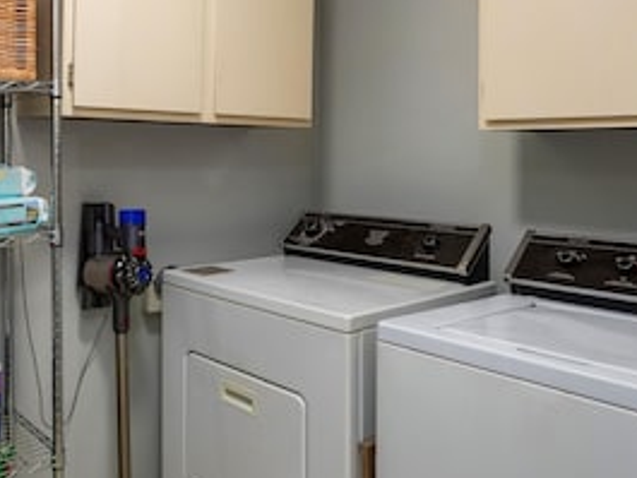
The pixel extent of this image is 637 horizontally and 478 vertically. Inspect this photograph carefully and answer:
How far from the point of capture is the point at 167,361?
2.17 m

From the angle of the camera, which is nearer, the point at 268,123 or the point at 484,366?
the point at 484,366

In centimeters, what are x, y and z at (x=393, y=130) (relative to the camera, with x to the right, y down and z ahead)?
(27, -43, 258)

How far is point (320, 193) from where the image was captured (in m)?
2.89

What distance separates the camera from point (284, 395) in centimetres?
176

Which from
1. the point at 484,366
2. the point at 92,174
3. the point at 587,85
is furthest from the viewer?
the point at 92,174

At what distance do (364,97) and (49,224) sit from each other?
1485 millimetres

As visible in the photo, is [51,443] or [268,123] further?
[268,123]

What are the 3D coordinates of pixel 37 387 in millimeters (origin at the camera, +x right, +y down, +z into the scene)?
(-897, 468, 1997)

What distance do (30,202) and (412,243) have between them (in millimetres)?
1269

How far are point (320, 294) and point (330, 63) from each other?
4.14 ft

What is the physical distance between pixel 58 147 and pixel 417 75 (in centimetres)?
143

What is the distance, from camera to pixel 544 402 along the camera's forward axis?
1.37 m

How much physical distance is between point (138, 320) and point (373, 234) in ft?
2.93

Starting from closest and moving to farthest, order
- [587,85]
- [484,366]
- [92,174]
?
[484,366] < [587,85] < [92,174]

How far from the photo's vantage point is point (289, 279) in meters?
2.10

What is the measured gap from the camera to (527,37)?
5.97ft

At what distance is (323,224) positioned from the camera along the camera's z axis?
8.56 ft

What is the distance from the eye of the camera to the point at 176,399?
2.14 m

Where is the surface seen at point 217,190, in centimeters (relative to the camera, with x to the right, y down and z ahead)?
(-40, -19, 248)

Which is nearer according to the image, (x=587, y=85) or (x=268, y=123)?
(x=587, y=85)

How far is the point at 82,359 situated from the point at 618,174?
1.77 metres

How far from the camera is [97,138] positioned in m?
2.07
